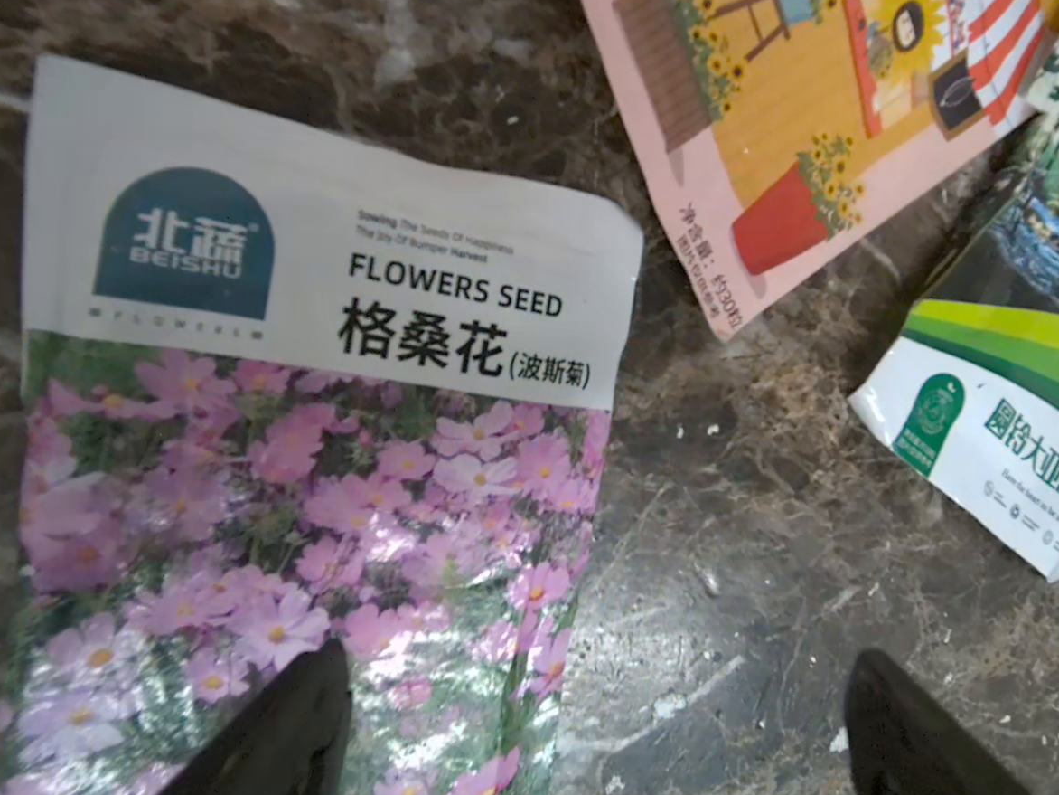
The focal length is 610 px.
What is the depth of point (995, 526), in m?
0.18
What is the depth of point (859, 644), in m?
0.18
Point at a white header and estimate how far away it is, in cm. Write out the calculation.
Position in the image: (226, 231)
Endpoints: (307, 366), (342, 138)
Size in the image = √((342 - 307)² + (366 - 138)²) = 231 px
True size ≈ 4.1 cm
Distance = focal length × true size / size in the image = 610 × 4.1 / 231 = 10.8 cm
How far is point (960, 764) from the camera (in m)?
0.07
